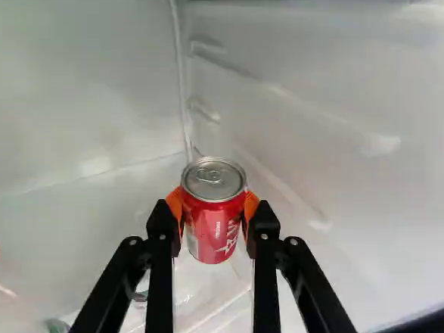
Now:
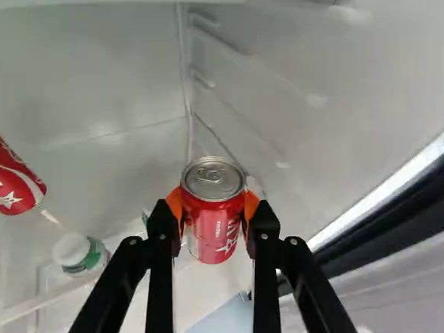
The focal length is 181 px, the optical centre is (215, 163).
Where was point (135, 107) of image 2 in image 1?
[127, 143]
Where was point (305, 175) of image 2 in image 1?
[359, 246]
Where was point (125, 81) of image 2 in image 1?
[115, 114]
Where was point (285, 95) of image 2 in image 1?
[323, 132]
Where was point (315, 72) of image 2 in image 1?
[377, 99]
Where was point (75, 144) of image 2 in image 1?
[52, 188]
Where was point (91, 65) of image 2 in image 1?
[75, 98]
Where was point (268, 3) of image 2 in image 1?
[294, 14]
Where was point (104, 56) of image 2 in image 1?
[90, 87]
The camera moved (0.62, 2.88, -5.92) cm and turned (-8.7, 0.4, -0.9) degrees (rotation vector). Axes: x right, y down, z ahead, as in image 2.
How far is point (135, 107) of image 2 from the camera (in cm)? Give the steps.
In image 1: (127, 143)
Lens distortion: small
With the camera's turn undone = (127, 143) rotated by (8.7, -0.4, 0.9) degrees = (123, 113)
Parallax in x = 123 - 135 = -12 px
Pixels from centre = 123 - 215 = -92 px
Depth = (focal length * move right - pixels from centre * move ahead) / parallax = (181 * 0.62 - (-92) * (-5.92)) / (-12) = (112.22 - 544.64) / (-12) = -432.42 / (-12) = 36.0 cm
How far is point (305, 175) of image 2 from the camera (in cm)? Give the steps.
In image 1: (359, 246)
Lens distortion: small
With the camera's turn undone = (359, 246) rotated by (8.7, -0.4, 0.9) degrees = (348, 216)
Parallax in x = 348 - 305 = 43 px
Pixels from centre = 348 - 215 = 133 px
Depth = (focal length * move right - pixels from centre * move ahead) / parallax = (181 * 0.62 - 133 * (-5.92)) / 43 = (112.22 - (-787.36)) / 43 = 899.58 / 43 = 20.9 cm
